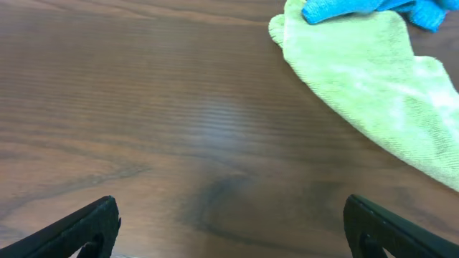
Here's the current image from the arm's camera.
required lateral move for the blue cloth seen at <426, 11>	right
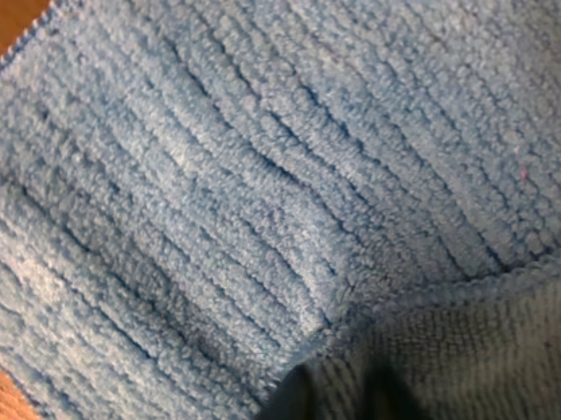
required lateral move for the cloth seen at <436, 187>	right
